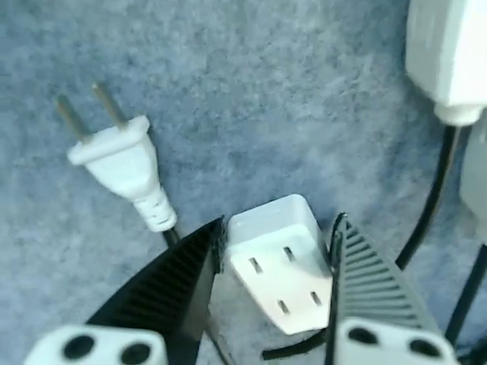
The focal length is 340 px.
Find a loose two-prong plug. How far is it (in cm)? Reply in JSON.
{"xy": [115, 160], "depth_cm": 10.9}
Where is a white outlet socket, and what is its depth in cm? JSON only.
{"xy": [283, 265], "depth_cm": 12.1}
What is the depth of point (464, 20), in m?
0.077
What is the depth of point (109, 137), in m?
0.108
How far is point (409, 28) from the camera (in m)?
0.091
